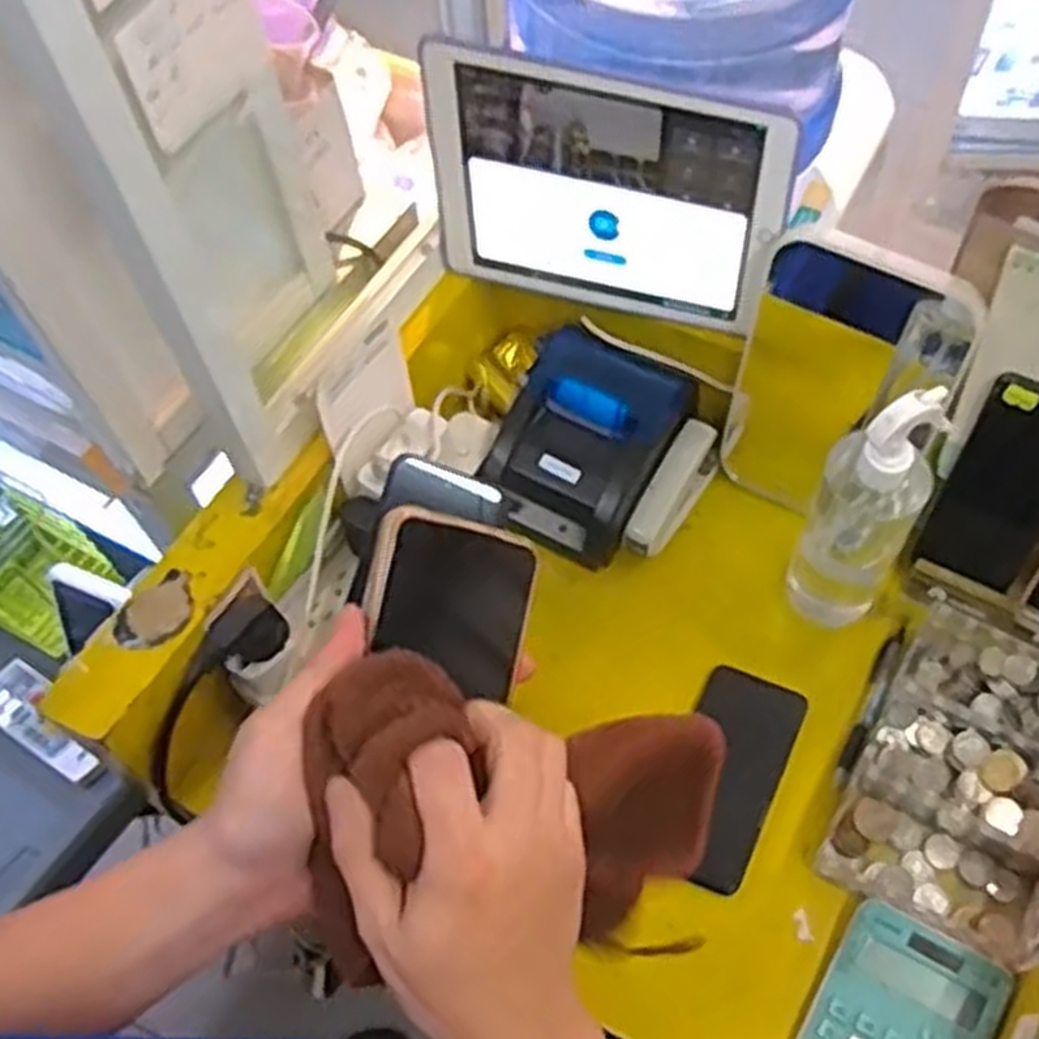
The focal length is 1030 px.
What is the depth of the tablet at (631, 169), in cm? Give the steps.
Edge pixels: (429, 143), (785, 223)
Physical size: about 24.7 cm
Size in the image = sqrt((785 - 429)^2 + (223 - 143)^2) = 365 px
Depth = focal length * physical size / size in the image = 1030 * 24.7 / 365 = 69.7 cm
